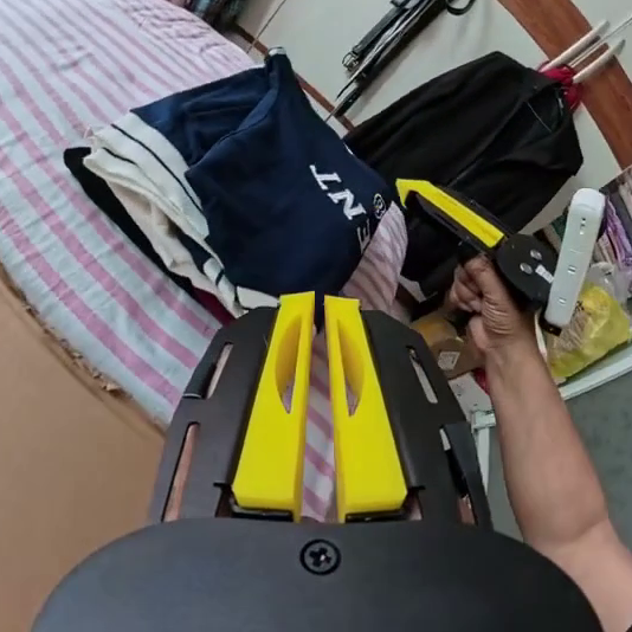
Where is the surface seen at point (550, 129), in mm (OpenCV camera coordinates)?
(847, -656, 901)

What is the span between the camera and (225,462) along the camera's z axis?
0.070 m

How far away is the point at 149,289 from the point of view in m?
0.243

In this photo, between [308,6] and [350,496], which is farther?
[308,6]

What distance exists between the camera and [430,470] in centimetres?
6.9

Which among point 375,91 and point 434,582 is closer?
point 434,582

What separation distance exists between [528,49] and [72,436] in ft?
5.211

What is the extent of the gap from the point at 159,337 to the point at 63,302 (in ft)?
0.251

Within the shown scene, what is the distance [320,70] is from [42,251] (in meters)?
1.457

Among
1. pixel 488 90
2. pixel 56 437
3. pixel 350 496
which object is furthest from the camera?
pixel 488 90

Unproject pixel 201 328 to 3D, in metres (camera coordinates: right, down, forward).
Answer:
(-0.092, 0.010, 0.259)

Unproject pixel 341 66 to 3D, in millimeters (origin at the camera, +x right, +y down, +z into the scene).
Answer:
(111, -1052, 1173)

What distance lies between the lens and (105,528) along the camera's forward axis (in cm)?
14.8

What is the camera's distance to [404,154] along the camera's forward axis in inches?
45.56

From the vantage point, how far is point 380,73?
44.36 inches

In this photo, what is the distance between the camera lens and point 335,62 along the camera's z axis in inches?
46.08

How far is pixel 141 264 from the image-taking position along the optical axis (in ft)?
0.810

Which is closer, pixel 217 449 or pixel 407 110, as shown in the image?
pixel 217 449

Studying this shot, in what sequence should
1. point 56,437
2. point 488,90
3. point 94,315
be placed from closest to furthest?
1. point 56,437
2. point 94,315
3. point 488,90

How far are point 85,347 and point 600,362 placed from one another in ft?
6.047

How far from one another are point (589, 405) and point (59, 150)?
1.962 m

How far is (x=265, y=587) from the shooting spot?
0.044 m

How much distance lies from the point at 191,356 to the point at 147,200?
0.124 metres
